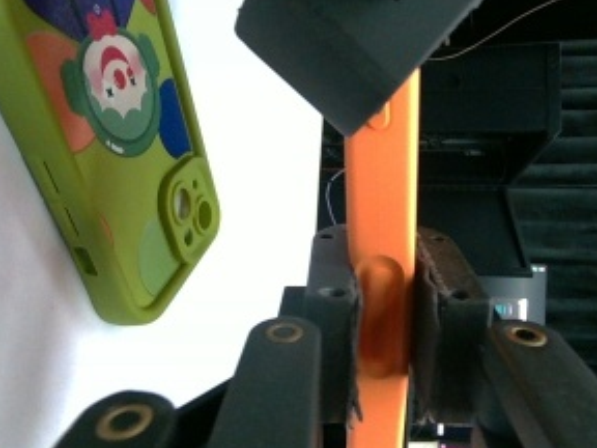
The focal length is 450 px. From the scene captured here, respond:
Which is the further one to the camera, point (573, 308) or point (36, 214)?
point (573, 308)

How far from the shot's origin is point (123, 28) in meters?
0.146

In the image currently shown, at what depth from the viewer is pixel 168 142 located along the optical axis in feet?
0.568

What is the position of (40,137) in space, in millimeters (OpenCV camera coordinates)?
(-65, -22, 119)

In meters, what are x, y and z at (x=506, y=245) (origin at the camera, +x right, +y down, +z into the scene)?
(0.655, 0.069, 1.367)

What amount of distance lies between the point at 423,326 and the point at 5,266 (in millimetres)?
106

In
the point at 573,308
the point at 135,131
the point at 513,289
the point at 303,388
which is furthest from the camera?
the point at 573,308

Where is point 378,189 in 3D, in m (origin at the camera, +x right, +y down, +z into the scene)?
(0.014, -0.006, 0.076)

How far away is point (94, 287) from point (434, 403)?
0.111 metres

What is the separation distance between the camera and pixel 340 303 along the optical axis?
0.072m

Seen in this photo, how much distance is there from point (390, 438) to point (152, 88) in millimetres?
136

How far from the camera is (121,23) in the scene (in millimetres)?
145

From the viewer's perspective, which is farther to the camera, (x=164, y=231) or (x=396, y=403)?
(x=164, y=231)

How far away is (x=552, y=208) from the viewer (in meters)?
1.620

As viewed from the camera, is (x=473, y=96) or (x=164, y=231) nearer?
(x=164, y=231)

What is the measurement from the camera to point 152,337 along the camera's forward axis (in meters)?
0.184

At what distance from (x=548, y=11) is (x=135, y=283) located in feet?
4.545

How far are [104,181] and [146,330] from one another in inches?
2.67

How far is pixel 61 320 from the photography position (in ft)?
0.455

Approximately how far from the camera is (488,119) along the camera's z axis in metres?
1.210

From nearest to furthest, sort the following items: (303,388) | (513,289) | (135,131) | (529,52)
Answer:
(303,388), (135,131), (529,52), (513,289)

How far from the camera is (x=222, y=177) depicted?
0.810 feet

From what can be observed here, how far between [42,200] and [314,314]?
0.096 meters
